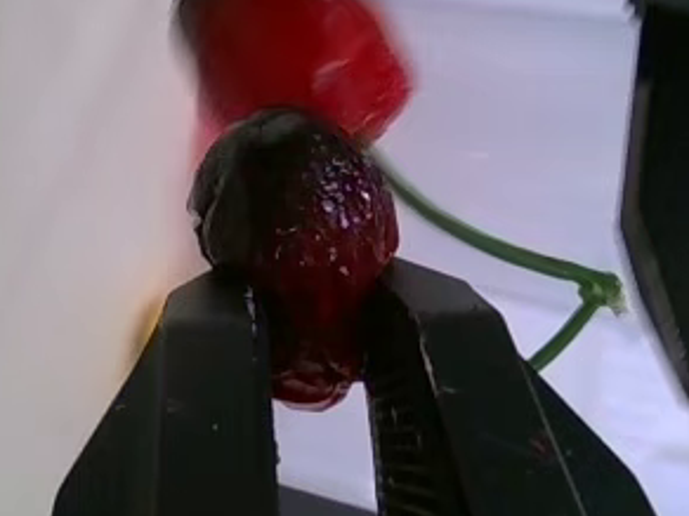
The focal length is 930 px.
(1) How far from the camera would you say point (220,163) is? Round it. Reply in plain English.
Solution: About 10 cm.
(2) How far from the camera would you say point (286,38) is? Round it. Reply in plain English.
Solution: About 11 cm.
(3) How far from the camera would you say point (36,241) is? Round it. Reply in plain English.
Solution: About 34 cm.
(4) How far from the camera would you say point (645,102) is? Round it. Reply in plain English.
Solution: About 16 cm.
